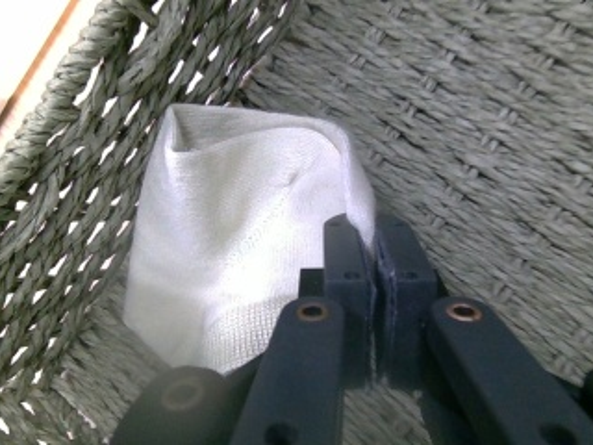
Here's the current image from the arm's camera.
Question: Please report the distance between the lens and the sock near (232, 230). Report lengths in centimetres. Tell me briefly.
Answer: Around 11.6 centimetres.

Question: What's the camera's distance to the basket wall near (47, 186) in centimetres? Tell me briefly.
Answer: Roughly 10.5 centimetres from the viewpoint.

Question: what is distance of pixel (473, 75) to the camera
Report lengths in centimetres. Tell me briefly.
Answer: The depth is 12.3 centimetres.

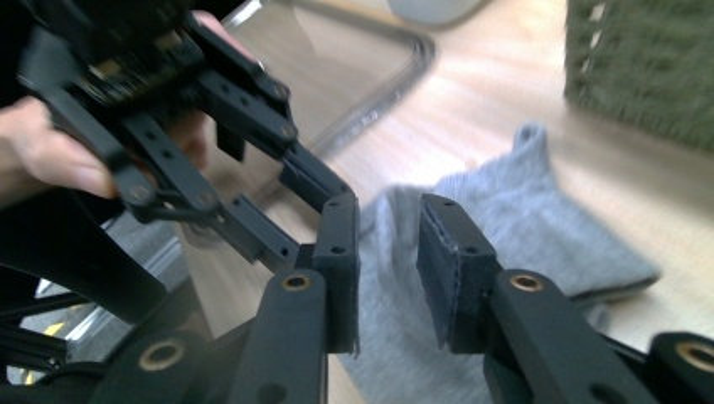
Question: Please report the distance between the lens and the sock near (539, 234). Report lengths in centimetres. Tell me briefly.
Answer: Around 11.5 centimetres.

Question: What's the camera's distance to pixel (383, 154) in centimetres? Tell me briefly.
Answer: Roughly 20.4 centimetres from the viewpoint.

Question: what is distance of pixel (709, 120) to the camera
Report lengths in centimetres. Tell me briefly.
Answer: The depth is 12.3 centimetres.

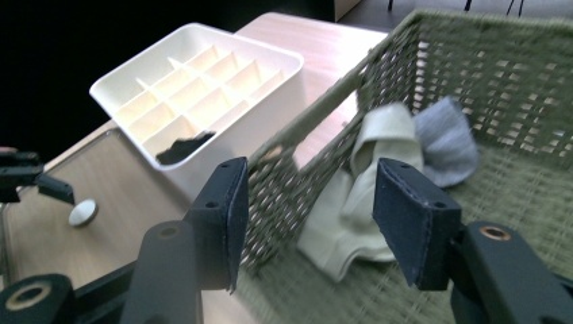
Question: Please report the distance between the lens and pixel (533, 145). Report lengths in centimetres. Tell me briefly.
Answer: Around 25.5 centimetres.

Question: What's the camera's distance to the basket near (527, 74) in centimetres? Tell me briefly.
Answer: Roughly 22.3 centimetres from the viewpoint.

Question: what is distance of pixel (142, 158) to the camera
Report lengths in centimetres. Tell me briefly.
Answer: The depth is 41.4 centimetres.

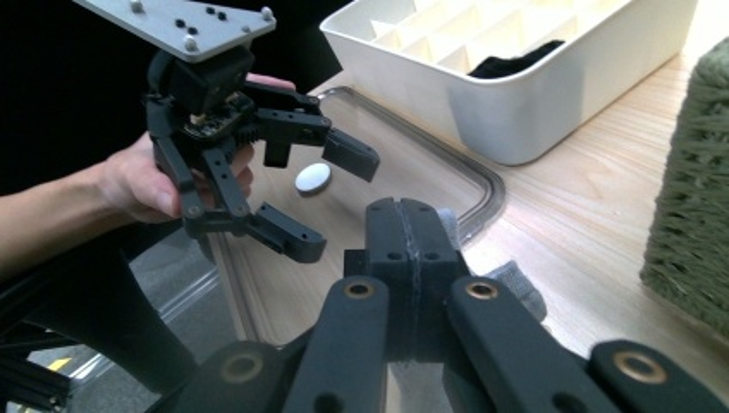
Question: Please report the distance between the lens and pixel (697, 320). Report lengths in centimetres. Tell me briefly.
Answer: Around 16.4 centimetres.

Question: What's the camera's distance to pixel (155, 97) in centimetres? Tell me briefly.
Answer: Roughly 21.5 centimetres from the viewpoint.

Question: what is distance of pixel (702, 355) to the camera
Report lengths in centimetres. Tell me briefly.
Answer: The depth is 15.6 centimetres.

